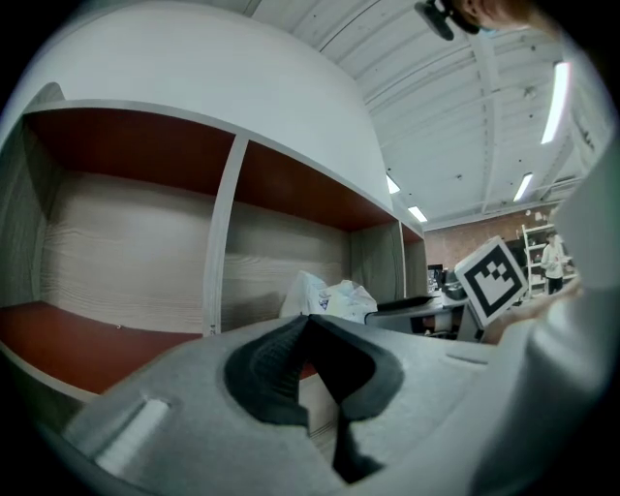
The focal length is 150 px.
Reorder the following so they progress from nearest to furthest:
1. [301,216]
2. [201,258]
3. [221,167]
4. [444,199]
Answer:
[221,167] < [201,258] < [301,216] < [444,199]

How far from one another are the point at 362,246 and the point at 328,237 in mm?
88

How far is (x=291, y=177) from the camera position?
0.16m

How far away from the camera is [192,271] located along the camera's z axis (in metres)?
0.17

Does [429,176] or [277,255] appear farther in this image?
[429,176]

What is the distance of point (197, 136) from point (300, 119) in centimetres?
37.2

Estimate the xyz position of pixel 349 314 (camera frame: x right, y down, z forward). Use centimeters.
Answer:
(4.6, 8.3, 16.6)

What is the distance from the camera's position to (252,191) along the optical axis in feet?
0.62

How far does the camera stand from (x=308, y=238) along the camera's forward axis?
0.974ft

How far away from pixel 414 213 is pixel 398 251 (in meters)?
3.78

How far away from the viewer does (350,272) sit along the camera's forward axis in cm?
36.8

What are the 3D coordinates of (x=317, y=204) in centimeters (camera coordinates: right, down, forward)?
(1.0, -6.9, 23.4)

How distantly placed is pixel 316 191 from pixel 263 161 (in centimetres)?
8.3

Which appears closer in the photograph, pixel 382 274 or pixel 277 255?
pixel 277 255

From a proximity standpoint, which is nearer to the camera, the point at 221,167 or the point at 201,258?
the point at 221,167

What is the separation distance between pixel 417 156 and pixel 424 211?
8.418ft

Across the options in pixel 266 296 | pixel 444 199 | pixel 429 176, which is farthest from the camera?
pixel 444 199

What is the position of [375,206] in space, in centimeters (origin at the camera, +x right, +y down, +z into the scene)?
(11.0, -6.9, 23.4)

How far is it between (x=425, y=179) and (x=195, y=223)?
352.4cm

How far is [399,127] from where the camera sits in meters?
1.39

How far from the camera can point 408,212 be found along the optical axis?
3.62m

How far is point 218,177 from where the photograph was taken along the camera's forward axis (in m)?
0.15

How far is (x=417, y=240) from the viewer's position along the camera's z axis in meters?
0.44
